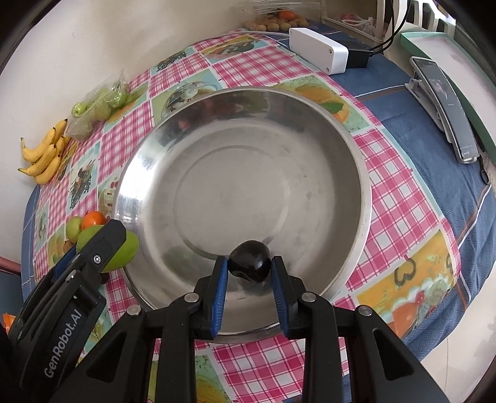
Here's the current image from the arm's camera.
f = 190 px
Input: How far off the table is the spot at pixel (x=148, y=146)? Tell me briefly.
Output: Its height is 2.5 cm.
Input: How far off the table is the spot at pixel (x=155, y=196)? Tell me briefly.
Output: Its height is 0.0 cm.
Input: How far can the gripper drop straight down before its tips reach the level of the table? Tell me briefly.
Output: The drop is 1.9 cm.
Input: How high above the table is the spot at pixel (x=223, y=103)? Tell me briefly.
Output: Its height is 2.0 cm.
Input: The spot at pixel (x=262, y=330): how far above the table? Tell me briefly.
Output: It's 3.0 cm up.
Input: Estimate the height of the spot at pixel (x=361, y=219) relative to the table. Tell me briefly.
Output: It's 3.3 cm up.
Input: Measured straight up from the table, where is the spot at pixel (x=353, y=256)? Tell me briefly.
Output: It's 3.2 cm up.
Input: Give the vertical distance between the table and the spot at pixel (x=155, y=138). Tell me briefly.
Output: Its height is 2.4 cm.
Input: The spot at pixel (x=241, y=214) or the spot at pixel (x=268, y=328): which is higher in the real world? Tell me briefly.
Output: It's the spot at pixel (x=268, y=328).
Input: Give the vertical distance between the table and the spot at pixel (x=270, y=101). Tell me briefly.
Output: It's 2.2 cm up.
